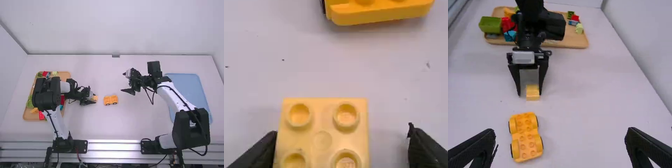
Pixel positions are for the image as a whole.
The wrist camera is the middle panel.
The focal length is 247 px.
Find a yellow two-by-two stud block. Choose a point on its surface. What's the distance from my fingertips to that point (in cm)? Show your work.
Where the fingertips would meet: at (345, 143), depth ≈ 9.5 cm
Yellow two-by-two stud block: at (322, 150), depth ≈ 8.0 cm
Forward = object depth - fingertip depth = 8.0 - 9.5 = -1.5 cm
Right of the fingertips ≈ -0.7 cm
Down from the fingertips ≈ -0.3 cm
Distance = sqrt(forward^2 + right^2 + down^2) = sqrt((-1.5)^2 + (-0.7)^2 + (-0.3)^2) = 1.7 cm
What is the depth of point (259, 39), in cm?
12.9
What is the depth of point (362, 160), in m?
0.079
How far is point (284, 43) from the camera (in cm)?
12.8
